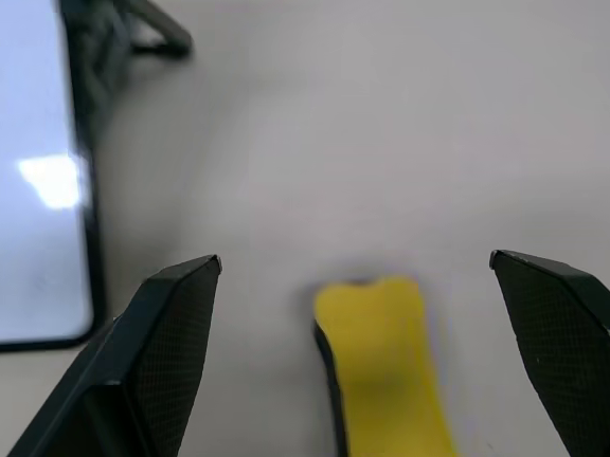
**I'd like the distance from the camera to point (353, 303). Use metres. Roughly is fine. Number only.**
0.16

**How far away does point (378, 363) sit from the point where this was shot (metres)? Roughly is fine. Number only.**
0.15

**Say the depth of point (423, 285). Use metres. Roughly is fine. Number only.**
0.17

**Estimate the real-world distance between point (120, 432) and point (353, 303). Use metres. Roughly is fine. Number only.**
0.11

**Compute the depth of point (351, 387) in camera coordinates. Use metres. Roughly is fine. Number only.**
0.14

